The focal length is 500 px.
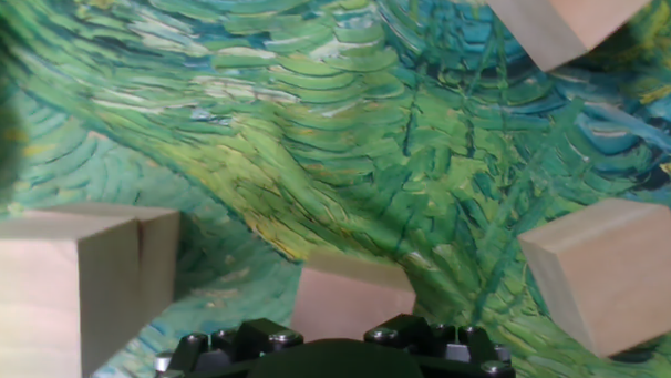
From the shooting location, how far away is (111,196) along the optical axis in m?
0.31

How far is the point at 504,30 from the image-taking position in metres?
0.30

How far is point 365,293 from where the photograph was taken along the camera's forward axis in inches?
9.79

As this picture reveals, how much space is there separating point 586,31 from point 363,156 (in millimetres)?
134

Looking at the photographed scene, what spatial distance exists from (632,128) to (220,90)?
0.25m

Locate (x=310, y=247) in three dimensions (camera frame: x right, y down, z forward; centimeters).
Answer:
(-1.5, 3.6, 30.7)

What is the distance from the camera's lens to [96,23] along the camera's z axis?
30.1 centimetres

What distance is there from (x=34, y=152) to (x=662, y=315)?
0.36 metres

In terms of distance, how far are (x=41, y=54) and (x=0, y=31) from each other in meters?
0.03

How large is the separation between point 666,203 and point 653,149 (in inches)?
1.33

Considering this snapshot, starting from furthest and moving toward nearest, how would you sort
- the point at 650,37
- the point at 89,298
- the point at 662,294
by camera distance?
the point at 650,37 → the point at 662,294 → the point at 89,298

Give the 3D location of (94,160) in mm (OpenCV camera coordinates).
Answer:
(-145, -17, 306)

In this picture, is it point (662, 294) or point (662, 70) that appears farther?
point (662, 70)

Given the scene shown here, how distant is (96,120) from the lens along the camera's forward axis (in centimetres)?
30.4

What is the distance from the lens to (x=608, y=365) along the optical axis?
1.007 feet

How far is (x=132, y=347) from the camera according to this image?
312 mm

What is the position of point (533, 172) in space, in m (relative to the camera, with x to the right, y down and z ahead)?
(0.119, -0.010, 0.301)

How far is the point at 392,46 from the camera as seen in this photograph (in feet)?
0.98

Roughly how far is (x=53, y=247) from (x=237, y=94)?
14.3 cm

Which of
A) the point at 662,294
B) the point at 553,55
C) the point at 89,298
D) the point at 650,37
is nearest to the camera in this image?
the point at 89,298

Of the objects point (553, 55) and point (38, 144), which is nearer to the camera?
point (553, 55)

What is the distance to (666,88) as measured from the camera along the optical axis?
0.30 meters

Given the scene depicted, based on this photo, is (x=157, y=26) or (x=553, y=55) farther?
(x=157, y=26)
